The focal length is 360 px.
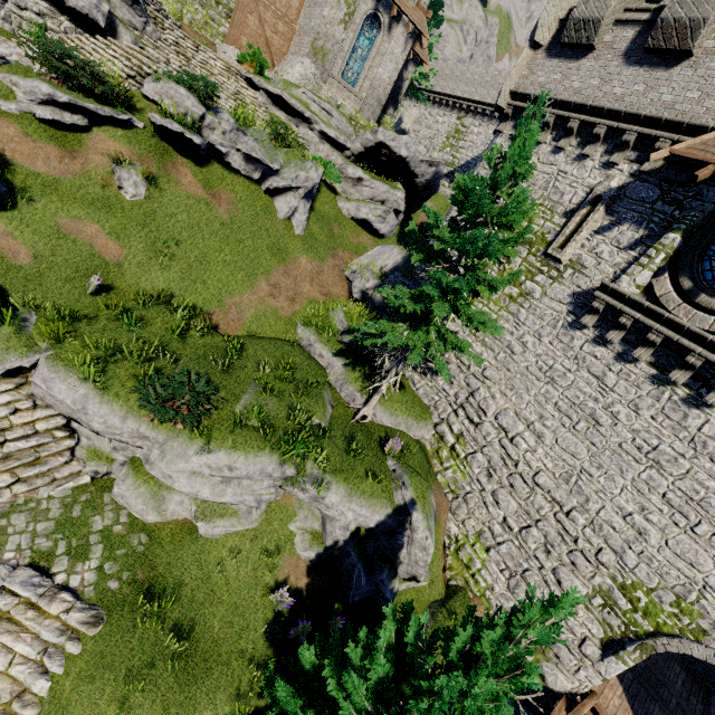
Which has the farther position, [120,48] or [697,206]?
[120,48]

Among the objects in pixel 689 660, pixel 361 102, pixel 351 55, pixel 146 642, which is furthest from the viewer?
pixel 361 102

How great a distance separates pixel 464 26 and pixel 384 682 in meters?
89.7

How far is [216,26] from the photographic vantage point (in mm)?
22266

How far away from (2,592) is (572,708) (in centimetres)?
1447

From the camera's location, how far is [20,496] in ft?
28.8

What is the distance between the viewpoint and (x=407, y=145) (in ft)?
71.8

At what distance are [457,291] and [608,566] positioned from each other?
29.4 ft

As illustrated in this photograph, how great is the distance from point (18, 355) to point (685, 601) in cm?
1803

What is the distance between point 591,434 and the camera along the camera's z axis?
10922 millimetres

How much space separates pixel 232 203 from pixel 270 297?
4.45 meters

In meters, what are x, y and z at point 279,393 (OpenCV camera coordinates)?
(-2.57, 1.20, 11.84)

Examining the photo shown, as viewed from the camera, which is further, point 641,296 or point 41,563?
point 641,296

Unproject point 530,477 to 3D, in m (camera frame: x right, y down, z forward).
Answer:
(5.64, 3.93, 11.69)

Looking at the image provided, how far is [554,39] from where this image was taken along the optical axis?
1285 cm

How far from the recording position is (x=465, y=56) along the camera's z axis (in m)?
64.8

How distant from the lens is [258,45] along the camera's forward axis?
71.7ft

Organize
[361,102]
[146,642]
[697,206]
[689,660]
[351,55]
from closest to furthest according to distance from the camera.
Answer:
[146,642]
[697,206]
[689,660]
[351,55]
[361,102]

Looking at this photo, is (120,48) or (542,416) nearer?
(542,416)

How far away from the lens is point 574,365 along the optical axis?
11.5m

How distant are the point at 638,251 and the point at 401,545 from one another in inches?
438

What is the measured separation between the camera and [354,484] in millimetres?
10164

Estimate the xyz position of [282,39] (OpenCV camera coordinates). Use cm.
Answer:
(-468, -1974, 2220)
